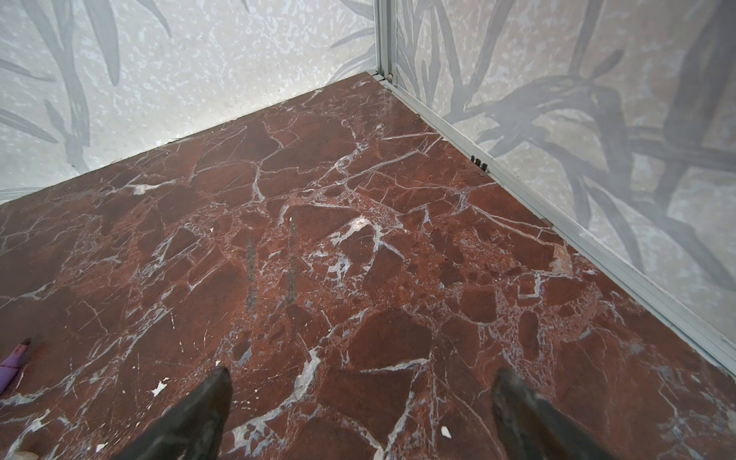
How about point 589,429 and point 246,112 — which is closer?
point 589,429

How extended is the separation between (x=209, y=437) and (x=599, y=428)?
245 millimetres

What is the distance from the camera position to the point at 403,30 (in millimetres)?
489

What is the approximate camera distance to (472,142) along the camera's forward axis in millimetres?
433

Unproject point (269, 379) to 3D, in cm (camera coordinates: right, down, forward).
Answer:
(-7.6, 11.8, 22.2)

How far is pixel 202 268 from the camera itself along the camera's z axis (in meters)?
0.30

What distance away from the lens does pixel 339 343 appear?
23.2 centimetres

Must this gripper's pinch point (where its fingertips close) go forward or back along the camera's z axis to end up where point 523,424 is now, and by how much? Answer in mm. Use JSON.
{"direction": "back", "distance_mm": 19}

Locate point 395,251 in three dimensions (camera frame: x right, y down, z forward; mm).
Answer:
(39, 20, 279)

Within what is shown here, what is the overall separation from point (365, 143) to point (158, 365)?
1.137 ft

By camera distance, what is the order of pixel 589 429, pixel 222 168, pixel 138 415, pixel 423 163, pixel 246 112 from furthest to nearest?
pixel 246 112 > pixel 222 168 > pixel 423 163 > pixel 138 415 > pixel 589 429

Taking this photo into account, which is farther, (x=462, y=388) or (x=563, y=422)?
(x=462, y=388)

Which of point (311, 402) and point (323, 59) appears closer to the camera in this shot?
point (311, 402)

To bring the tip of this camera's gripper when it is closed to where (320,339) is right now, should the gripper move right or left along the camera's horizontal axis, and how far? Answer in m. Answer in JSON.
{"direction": "left", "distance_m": 0.034}

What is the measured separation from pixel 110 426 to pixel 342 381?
7.76 inches

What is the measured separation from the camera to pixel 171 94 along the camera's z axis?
0.45 metres

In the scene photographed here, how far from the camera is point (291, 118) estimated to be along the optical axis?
45.7cm

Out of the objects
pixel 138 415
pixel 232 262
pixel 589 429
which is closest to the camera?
pixel 589 429

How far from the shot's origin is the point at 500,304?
0.23 metres

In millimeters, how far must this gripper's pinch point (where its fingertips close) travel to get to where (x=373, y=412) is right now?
133

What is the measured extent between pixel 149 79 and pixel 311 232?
39.0cm

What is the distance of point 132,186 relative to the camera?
1.306 ft

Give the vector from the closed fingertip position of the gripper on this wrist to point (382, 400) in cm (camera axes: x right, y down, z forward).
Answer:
(2.0, 7.4, 10.9)

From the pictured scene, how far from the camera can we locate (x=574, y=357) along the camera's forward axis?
205 millimetres

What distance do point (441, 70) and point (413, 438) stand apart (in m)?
0.48

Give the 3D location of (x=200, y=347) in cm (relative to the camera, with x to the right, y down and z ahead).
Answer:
(-14.9, 10.2, 24.5)

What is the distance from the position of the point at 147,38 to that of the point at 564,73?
569mm
